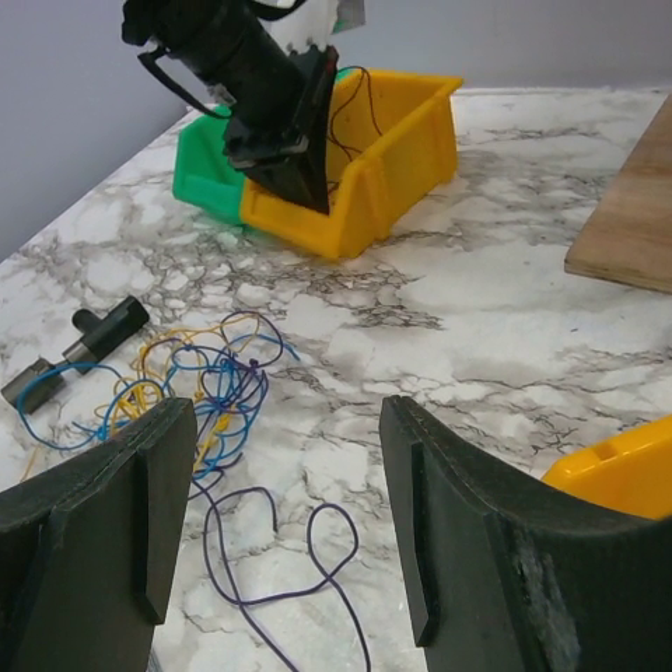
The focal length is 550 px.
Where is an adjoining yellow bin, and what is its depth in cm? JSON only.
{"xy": [399, 164], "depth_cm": 42.9}
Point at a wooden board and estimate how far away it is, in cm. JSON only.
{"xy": [671, 227], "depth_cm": 35.1}
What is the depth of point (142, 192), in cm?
67.1
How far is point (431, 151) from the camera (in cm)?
45.6
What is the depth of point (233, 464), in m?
0.34
